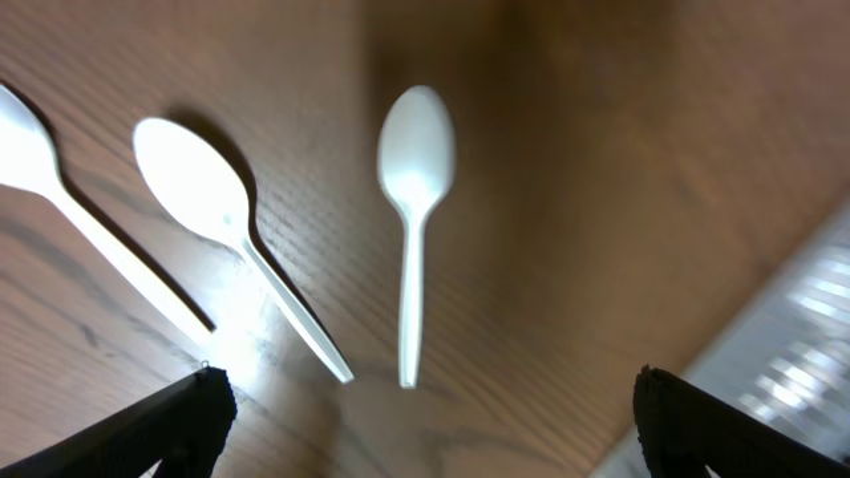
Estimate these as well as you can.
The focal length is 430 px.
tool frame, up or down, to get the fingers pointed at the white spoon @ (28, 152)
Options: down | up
up
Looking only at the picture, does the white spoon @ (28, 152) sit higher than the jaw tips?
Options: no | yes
yes
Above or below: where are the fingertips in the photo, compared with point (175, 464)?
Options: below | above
above
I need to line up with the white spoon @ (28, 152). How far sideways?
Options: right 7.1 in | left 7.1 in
left 7.1 in
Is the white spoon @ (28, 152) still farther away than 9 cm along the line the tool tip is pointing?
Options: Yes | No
Yes
